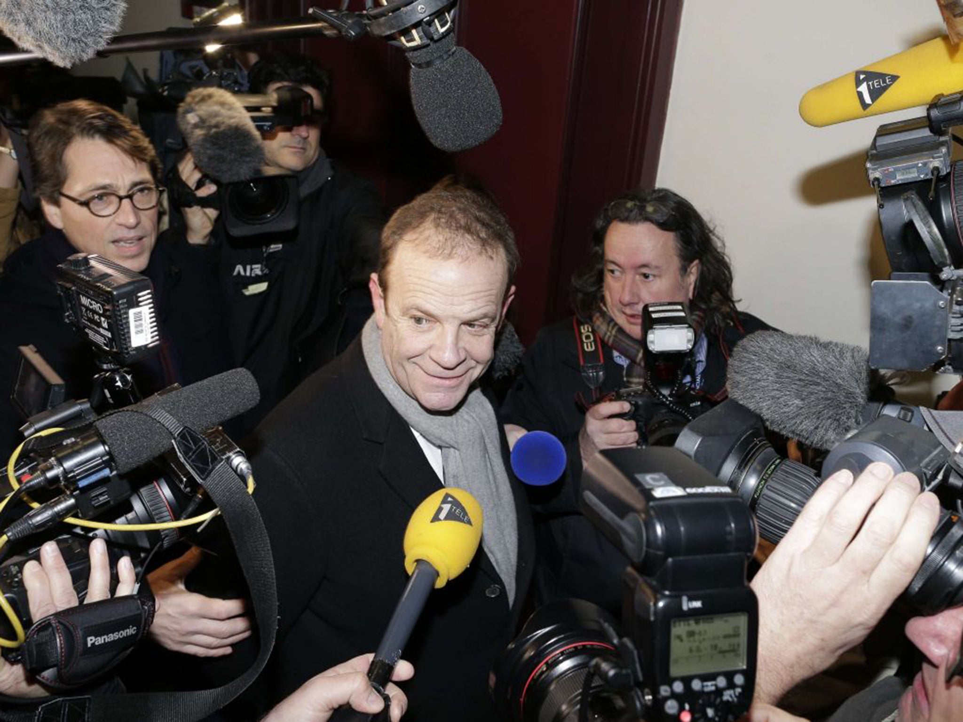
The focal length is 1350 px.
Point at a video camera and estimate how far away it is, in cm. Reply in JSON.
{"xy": [244, 168], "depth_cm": 253.3}
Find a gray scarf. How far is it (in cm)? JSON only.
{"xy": [462, 457], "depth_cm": 192.6}
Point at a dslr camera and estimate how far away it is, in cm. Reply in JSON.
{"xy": [664, 375], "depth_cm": 206.6}
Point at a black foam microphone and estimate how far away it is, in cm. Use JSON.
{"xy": [146, 430], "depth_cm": 139.7}
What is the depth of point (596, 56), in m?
2.801
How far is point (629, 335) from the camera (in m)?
2.431
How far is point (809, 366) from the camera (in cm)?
172.8
